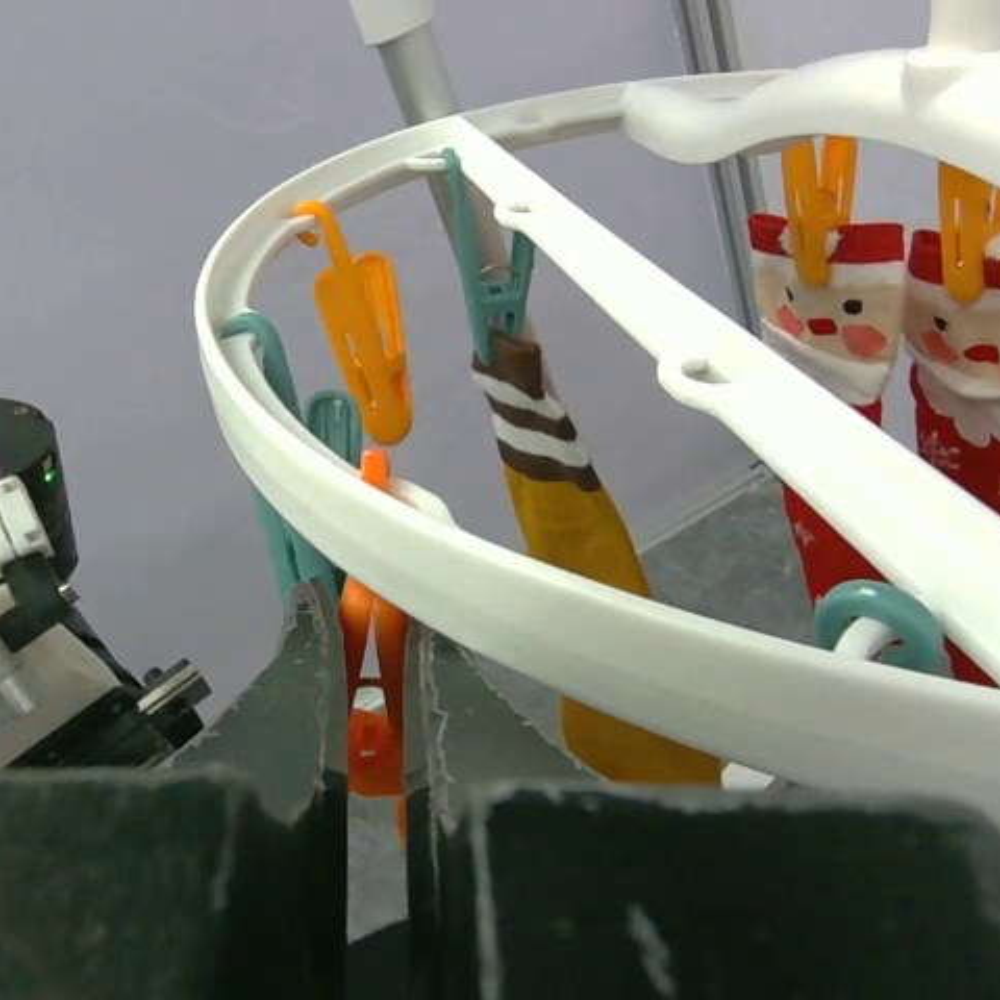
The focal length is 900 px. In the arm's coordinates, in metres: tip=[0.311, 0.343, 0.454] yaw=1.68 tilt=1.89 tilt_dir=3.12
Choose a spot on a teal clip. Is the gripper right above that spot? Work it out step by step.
Teal clip: at (921, 636)
Where the gripper would land: (383, 604)
Gap right in the picture ≈ 0.076 m
Gap up in the picture ≈ -0.017 m
Picture right, in the arm's axes = (cos(yaw), sin(yaw)) = (cos(1.68), sin(1.68)) = (-0.109, 0.994)
Picture up, in the arm's axes = (-sin(yaw), cos(yaw)) = (-0.994, -0.109)
Move = gap right × picture right + gap up × picture up = 0.076 × (-0.109, 0.994) + (-0.017) × (-0.994, -0.109) = (0.009, 0.077) m
Target = tip + move = (0.311, 0.343) + (0.009, 0.077) = (0.320, 0.420) m
Length of the move = √(0.009² + 0.077²) = 0.078 m
Lined up (within 0.02 m)? 0.078 ≥ 0.02, so no
